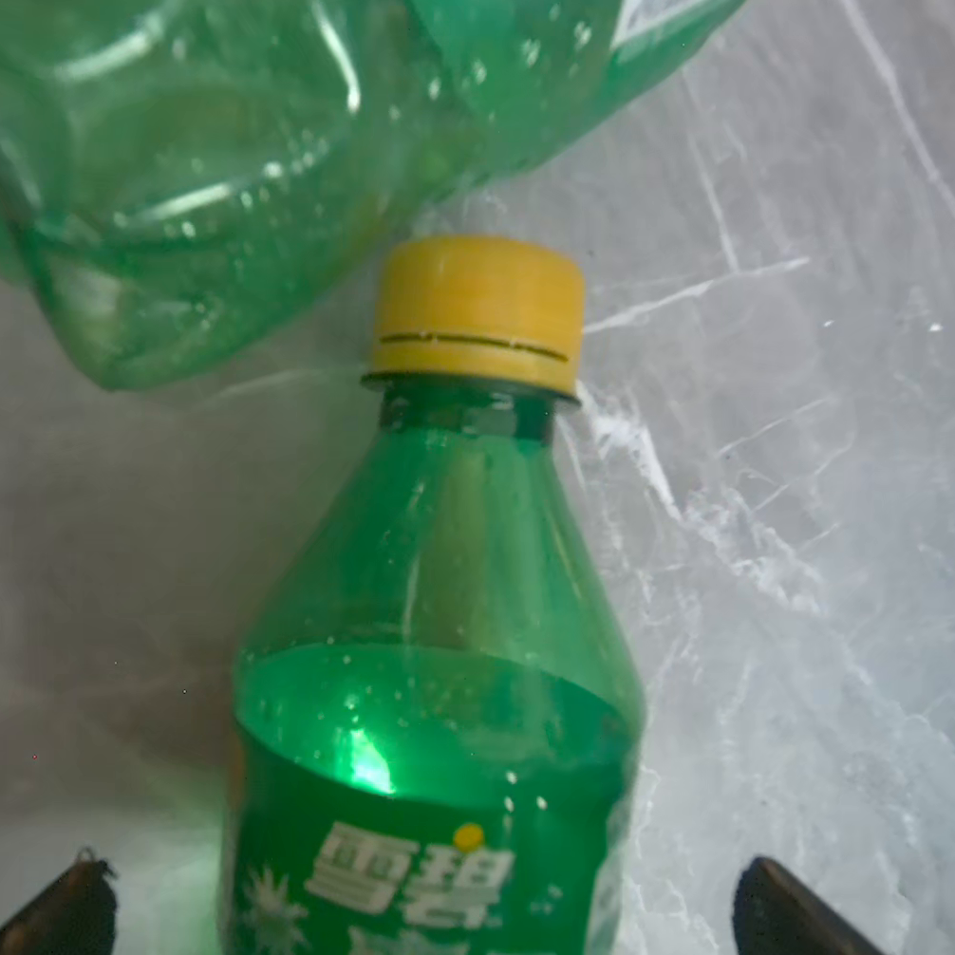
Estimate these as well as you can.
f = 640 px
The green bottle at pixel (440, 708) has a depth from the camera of 3.0 inches.
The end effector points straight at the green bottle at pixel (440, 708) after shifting 0.1 inches right and 1.4 inches up.
